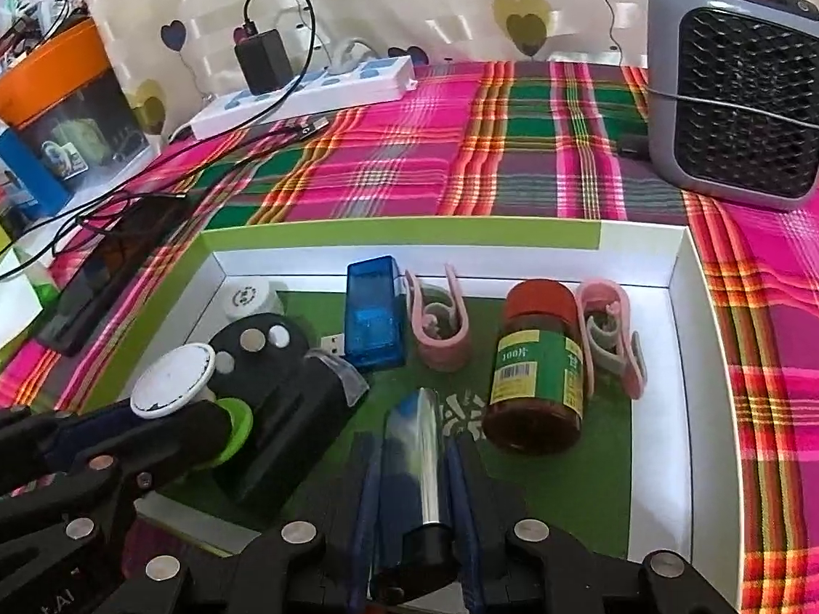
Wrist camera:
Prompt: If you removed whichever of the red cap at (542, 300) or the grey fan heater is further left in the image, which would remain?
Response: the grey fan heater

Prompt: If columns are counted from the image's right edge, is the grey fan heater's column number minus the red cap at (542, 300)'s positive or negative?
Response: negative

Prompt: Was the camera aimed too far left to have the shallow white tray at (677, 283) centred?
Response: yes

